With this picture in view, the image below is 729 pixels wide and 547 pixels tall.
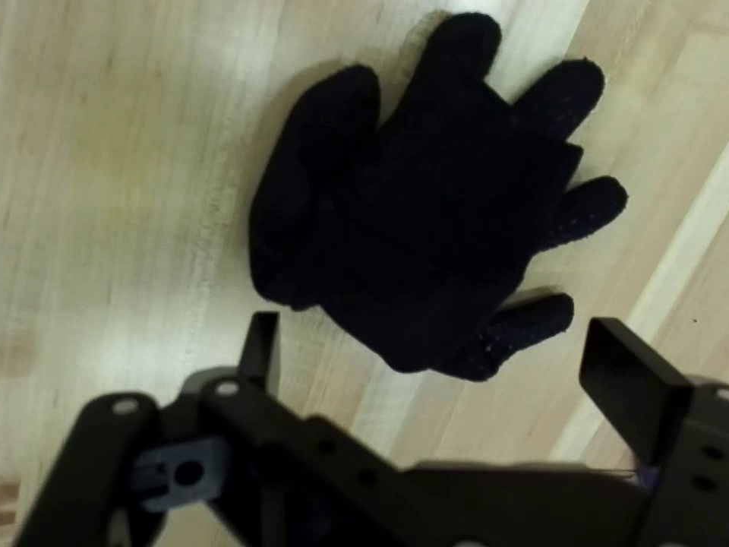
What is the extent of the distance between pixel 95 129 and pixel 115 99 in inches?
0.42

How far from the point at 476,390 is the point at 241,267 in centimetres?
13.9

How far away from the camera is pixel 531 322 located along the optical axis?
0.245 m

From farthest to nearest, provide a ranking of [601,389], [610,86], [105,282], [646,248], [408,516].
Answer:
1. [646,248]
2. [610,86]
3. [105,282]
4. [601,389]
5. [408,516]

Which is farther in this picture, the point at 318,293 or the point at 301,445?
the point at 318,293

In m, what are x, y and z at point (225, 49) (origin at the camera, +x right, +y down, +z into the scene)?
(-0.042, -0.067, 0.164)

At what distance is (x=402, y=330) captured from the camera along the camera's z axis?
210mm

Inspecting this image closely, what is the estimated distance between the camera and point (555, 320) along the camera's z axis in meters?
0.251

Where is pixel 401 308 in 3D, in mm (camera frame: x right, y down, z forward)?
(13, 13, 205)

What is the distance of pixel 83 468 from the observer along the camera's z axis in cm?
8.7

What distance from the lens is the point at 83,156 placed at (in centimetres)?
16.2

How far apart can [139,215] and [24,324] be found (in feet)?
0.174

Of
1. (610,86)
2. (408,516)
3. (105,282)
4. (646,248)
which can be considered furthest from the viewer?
(646,248)

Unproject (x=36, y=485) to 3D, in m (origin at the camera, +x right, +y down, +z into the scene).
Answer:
(-0.126, 0.081, 0.206)

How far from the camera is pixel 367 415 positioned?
25.6cm

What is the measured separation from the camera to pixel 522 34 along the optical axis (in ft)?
0.655

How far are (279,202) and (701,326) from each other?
0.259 meters

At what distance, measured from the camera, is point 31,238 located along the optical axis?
0.545 ft

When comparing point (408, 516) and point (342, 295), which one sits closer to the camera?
point (408, 516)

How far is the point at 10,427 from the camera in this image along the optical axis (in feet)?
0.629

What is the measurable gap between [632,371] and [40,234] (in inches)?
6.74

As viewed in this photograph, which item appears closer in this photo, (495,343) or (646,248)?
(495,343)

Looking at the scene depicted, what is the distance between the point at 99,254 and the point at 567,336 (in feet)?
0.712
